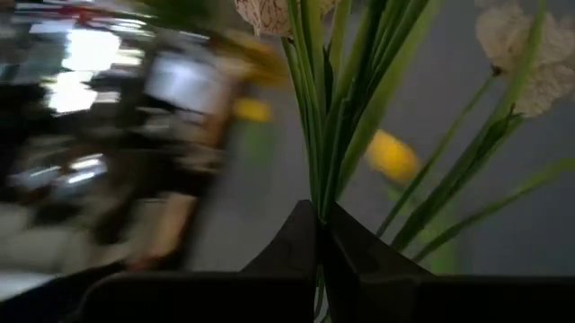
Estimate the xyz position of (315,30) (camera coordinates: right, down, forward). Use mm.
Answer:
(9, -44, 97)

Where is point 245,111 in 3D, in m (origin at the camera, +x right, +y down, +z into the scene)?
(-0.082, -0.095, 0.543)

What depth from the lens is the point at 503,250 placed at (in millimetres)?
220

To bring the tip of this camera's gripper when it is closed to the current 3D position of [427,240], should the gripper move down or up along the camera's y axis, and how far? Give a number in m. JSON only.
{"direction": "down", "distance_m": 0.051}

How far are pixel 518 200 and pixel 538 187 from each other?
1.6 centimetres

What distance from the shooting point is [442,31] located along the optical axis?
31.9 centimetres

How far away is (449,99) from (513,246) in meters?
0.146

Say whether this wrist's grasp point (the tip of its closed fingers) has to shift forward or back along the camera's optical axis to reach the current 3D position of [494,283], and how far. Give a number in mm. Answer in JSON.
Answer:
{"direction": "back", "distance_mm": 75}

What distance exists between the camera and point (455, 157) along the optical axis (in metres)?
0.267

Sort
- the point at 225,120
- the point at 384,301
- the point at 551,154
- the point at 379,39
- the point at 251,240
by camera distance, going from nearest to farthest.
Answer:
the point at 384,301 < the point at 379,39 < the point at 551,154 < the point at 251,240 < the point at 225,120

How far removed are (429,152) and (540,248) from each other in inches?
4.51

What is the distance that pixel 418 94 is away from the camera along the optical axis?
0.317 m

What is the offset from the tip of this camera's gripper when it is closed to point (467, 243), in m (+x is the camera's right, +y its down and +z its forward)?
(0.136, 0.048, 0.130)

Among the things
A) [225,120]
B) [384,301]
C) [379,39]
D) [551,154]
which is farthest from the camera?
[225,120]

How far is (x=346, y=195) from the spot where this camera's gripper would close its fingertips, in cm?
24.4

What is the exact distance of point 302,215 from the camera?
91mm

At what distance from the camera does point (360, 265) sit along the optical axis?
0.062m

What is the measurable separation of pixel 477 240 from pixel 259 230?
29.0 centimetres

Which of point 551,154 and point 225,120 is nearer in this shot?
point 551,154

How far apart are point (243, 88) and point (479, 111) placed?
478 mm

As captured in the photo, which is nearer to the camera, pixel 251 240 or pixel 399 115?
pixel 399 115

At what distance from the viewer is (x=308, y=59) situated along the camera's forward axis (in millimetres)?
98

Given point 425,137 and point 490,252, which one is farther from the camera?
point 425,137

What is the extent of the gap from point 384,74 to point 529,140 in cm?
21.1

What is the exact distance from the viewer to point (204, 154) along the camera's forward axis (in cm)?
62.2

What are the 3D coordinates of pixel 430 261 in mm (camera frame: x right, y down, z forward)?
(123, 86, 252)

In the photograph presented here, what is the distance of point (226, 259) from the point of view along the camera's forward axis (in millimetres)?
478
